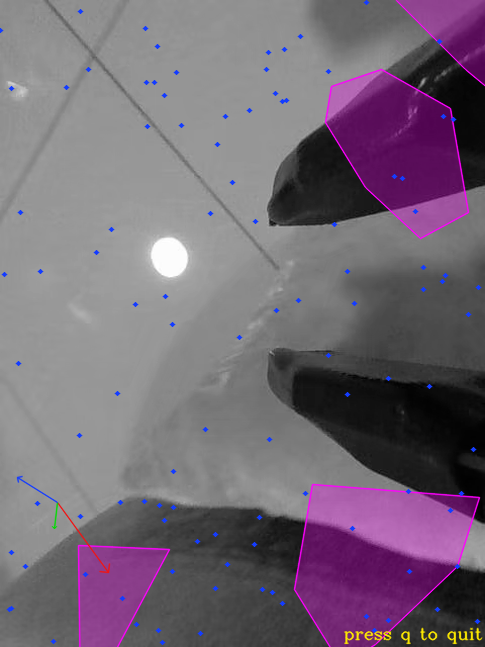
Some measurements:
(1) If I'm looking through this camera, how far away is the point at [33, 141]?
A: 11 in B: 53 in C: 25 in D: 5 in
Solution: C
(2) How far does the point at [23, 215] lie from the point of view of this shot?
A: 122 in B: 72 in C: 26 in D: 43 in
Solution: C
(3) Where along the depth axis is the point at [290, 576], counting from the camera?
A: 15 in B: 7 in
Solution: B
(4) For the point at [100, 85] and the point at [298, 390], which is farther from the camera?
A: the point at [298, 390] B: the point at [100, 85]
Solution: B
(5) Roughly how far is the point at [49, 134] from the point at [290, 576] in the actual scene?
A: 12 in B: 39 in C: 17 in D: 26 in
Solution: D
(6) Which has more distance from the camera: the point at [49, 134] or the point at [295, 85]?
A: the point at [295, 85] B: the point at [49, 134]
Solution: B
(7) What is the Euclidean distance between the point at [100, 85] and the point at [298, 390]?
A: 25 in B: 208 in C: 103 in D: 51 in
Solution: A
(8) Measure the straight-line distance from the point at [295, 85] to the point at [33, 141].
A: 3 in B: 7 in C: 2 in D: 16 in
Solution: D
